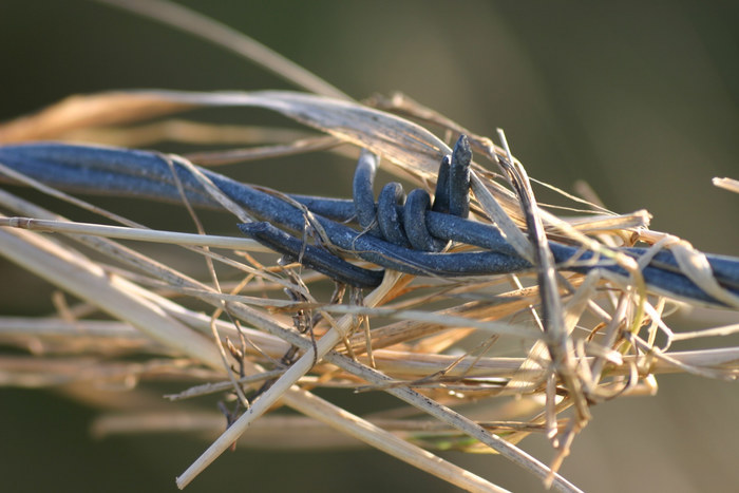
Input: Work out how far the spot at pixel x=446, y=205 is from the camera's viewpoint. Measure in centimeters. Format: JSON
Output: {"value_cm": 7.9}
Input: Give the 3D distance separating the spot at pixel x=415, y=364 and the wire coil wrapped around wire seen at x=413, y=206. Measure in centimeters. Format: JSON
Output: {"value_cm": 1.7}
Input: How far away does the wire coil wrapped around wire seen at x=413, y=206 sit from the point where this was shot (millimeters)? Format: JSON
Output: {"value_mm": 77}
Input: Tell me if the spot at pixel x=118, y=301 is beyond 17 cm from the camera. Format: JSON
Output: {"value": false}
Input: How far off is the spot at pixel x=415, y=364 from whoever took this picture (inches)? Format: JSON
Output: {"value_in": 3.4}
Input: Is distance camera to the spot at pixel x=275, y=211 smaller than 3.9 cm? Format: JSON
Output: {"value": false}
